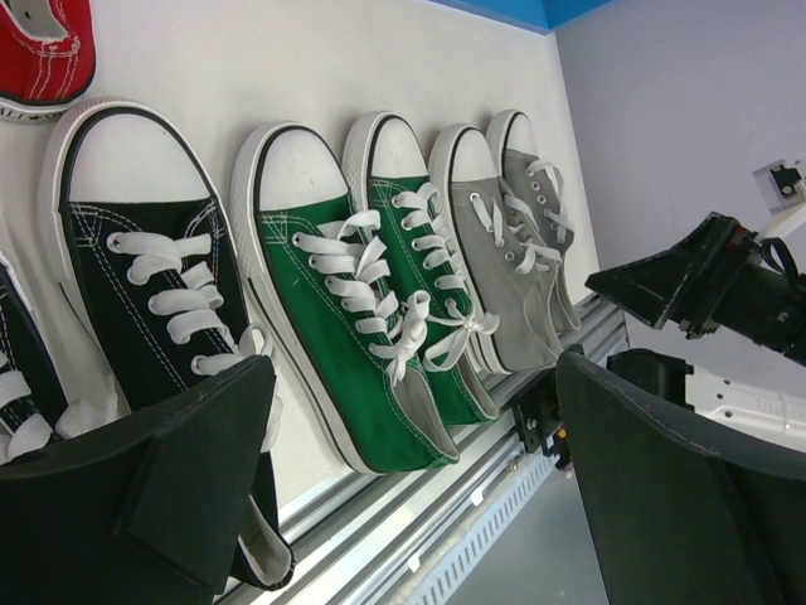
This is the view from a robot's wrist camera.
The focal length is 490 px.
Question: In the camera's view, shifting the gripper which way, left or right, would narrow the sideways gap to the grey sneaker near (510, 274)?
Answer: Right

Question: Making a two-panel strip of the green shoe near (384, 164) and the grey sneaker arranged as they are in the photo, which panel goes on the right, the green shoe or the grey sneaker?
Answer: The grey sneaker

